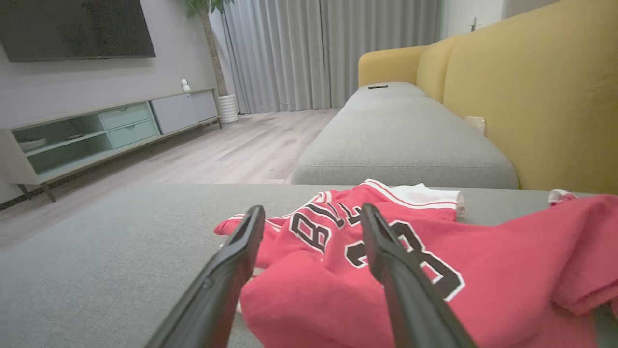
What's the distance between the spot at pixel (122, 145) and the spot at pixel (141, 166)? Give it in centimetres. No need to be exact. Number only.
22
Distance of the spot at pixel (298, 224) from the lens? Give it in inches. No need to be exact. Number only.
9
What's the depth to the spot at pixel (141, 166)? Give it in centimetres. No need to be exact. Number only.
196
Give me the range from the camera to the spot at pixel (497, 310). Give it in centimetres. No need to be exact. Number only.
16
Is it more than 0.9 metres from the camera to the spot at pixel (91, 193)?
Yep
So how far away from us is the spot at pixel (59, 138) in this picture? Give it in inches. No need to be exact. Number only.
63
